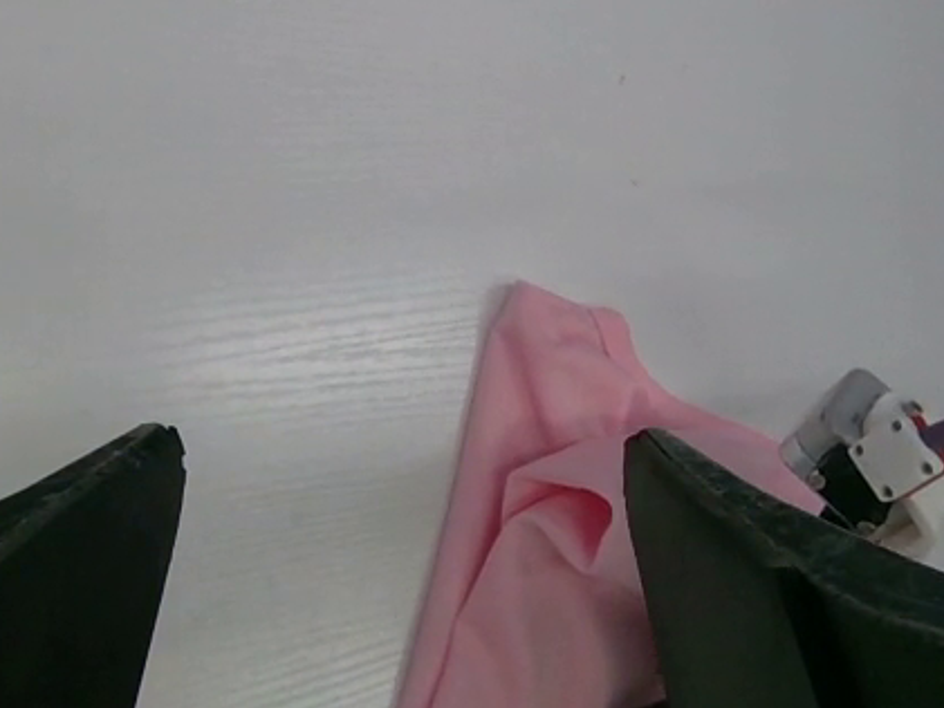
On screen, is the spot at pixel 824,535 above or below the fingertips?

below

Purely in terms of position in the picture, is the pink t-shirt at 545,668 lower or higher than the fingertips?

lower

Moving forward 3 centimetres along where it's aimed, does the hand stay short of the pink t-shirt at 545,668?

yep

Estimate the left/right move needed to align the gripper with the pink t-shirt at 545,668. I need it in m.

right by 0.050

